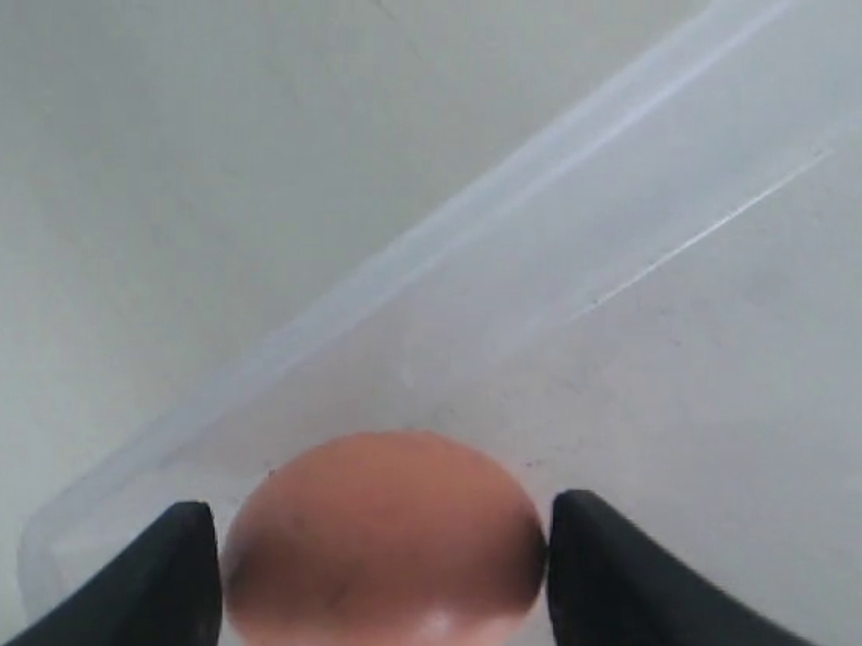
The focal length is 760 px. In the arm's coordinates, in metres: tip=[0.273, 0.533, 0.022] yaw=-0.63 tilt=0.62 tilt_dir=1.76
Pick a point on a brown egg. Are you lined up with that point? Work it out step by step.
Brown egg: at (385, 557)
Where the gripper would land if it went straight down: (381, 555)
Error right in the image ≈ 0.005 m
Error up in the image ≈ 0.002 m
Image right, in the arm's axes = (cos(yaw), sin(yaw)) = (cos(-0.63), sin(-0.63)) = (0.808, -0.589)
Image up, in the arm's axes = (-sin(yaw), cos(yaw)) = (0.589, 0.808)
Move = error right × image right + error up × image up = 0.005 × (0.808, -0.589) + 0.002 × (0.589, 0.808) = (0.005, -0.001) m
Goal = tip + move = (0.273, 0.533) + (0.005, -0.001) = (0.278, 0.532) m
Distance to move = √(0.005² + (-0.001)²) = 0.005 m
Lined up (within 0.02 m)? 0.005 < 0.02, so yes
